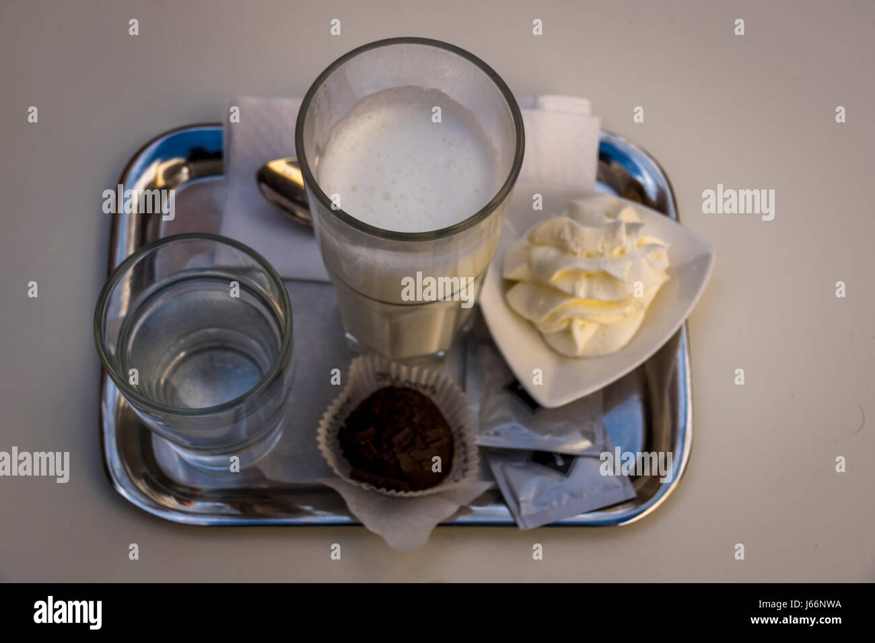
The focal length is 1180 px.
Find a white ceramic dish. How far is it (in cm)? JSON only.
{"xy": [589, 368], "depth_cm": 46.3}
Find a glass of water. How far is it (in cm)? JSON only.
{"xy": [200, 346], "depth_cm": 46.3}
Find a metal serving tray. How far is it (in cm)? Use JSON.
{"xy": [302, 504], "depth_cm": 46.0}
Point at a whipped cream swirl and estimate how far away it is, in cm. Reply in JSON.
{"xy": [585, 276], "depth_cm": 46.0}
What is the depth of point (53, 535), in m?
0.462
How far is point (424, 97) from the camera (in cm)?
42.9
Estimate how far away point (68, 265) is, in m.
0.496
